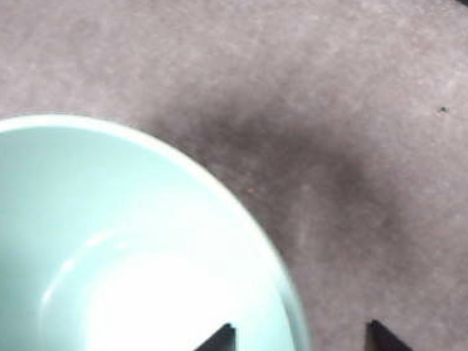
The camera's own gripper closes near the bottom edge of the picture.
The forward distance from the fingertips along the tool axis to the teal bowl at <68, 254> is five centimetres.
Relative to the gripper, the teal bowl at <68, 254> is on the left.
